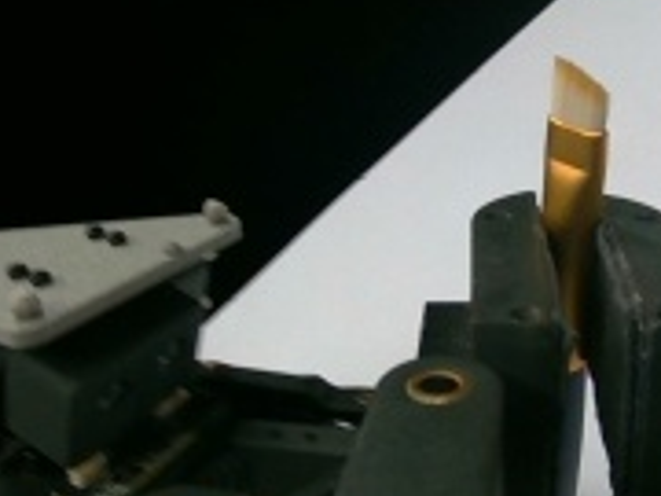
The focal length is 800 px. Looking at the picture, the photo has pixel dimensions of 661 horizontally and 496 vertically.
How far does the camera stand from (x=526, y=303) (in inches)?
3.09

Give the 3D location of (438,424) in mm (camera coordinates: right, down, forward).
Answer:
(9, 14, 66)

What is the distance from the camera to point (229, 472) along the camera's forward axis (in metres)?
0.21

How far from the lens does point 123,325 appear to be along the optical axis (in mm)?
210

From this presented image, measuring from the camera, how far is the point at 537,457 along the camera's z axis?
7.8 centimetres

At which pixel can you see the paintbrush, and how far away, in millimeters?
(571, 185), 96 millimeters

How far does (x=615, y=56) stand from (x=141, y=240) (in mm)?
362

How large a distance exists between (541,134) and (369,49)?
0.79m

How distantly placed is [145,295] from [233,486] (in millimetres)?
53

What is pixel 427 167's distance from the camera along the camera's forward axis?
53.7cm

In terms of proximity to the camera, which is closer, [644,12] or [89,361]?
[89,361]

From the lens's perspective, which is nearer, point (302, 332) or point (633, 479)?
point (633, 479)

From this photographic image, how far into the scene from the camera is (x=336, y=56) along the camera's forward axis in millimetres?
1194

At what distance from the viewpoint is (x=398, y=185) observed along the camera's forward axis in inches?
21.66

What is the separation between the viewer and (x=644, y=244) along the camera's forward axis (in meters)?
0.09

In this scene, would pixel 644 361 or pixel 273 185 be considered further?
pixel 273 185

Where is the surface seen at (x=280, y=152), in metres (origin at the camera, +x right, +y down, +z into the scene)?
(-0.066, -0.138, 1.183)

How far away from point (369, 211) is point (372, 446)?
48.8cm
